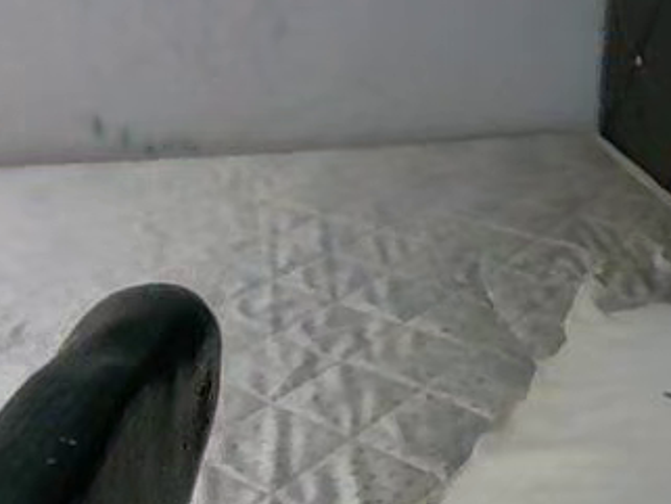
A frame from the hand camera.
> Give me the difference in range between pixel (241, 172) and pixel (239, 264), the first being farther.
Approx. 29.6 cm
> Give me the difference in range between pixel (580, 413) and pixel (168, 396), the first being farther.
Approx. 42.1 cm
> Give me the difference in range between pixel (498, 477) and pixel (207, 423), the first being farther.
Approx. 36.4 cm
